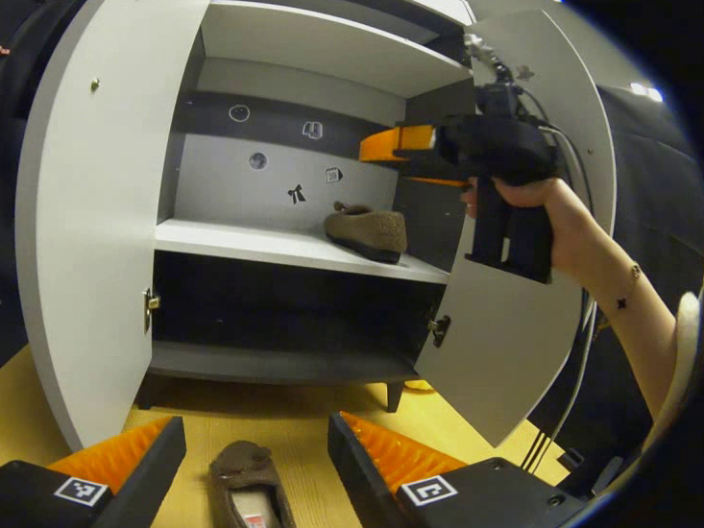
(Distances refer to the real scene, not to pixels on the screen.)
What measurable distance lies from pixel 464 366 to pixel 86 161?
505mm

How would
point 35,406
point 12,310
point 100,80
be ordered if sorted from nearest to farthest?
point 100,80
point 35,406
point 12,310

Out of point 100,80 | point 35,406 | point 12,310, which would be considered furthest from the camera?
point 12,310

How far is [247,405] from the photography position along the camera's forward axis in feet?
1.517

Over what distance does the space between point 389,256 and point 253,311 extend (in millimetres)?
315

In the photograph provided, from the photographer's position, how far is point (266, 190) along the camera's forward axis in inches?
24.48

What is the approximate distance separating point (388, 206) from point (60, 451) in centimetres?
83.9

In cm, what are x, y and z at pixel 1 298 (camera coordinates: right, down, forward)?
(-101.8, 10.8, 45.0)

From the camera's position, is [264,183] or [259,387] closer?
[259,387]

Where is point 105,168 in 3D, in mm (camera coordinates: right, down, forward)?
(-163, -81, 152)

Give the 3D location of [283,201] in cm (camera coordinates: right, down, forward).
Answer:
(-14.2, -15.6, 64.1)

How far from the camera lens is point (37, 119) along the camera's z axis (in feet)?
0.225

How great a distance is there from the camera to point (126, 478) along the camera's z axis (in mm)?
57

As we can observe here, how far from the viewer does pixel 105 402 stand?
0.177m

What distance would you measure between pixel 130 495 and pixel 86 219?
18.2 centimetres

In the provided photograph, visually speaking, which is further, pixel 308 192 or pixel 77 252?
pixel 308 192

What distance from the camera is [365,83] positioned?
24.83 inches

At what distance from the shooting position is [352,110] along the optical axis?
640 millimetres

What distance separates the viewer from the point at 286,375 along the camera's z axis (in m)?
0.408

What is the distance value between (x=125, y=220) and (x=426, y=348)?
486mm

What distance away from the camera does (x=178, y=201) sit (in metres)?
0.560

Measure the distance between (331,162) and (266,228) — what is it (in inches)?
8.77

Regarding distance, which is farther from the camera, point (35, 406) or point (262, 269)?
point (262, 269)
